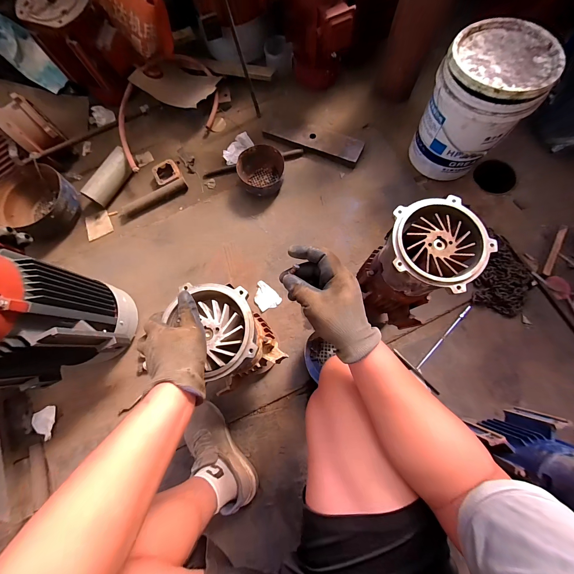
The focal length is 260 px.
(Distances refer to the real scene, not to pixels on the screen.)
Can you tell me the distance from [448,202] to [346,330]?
322 mm

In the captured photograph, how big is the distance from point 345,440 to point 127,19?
1540 mm

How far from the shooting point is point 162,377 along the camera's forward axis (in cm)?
32.2

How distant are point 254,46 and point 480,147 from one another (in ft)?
3.225

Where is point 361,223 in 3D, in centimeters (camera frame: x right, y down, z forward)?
(27.5, -23.6, 95.3)

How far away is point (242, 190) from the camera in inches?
39.78

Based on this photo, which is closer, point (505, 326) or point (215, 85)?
point (505, 326)

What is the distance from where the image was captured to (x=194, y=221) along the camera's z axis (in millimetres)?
1003

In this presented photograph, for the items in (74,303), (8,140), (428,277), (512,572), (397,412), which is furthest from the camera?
(8,140)

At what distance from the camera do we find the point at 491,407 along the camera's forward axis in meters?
0.782

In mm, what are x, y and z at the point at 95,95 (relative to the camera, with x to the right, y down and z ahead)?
(-820, -820, 1098)

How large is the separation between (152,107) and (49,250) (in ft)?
2.337

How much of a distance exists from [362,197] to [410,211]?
0.592m

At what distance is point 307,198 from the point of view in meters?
1.001

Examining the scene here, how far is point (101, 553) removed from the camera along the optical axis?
0.227 meters

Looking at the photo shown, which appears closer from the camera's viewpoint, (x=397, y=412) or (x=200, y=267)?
(x=397, y=412)

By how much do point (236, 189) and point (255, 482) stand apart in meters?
0.989

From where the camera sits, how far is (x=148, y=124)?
1.094m

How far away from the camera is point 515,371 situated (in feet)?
2.583

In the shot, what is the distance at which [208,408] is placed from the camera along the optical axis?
758 millimetres

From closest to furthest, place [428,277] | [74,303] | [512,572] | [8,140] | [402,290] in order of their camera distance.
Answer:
[512,572]
[428,277]
[402,290]
[74,303]
[8,140]

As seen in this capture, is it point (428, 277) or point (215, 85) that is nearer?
point (428, 277)

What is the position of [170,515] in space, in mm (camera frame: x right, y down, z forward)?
(-200, 392, 439)
